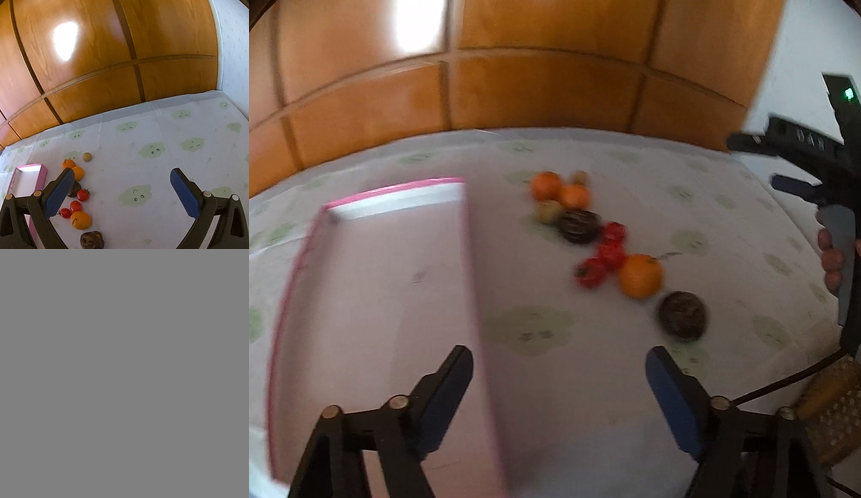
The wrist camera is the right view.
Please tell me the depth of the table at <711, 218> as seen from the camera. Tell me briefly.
Close to 13.9 in.
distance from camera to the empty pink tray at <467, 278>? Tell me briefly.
Its depth is about 8.5 in.
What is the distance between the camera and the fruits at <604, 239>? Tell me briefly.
Its depth is about 10.7 in.
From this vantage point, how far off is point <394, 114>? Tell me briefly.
Maybe 15.1 in.
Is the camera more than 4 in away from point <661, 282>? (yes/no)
Yes.
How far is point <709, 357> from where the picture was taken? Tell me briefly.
About 7.5 in.
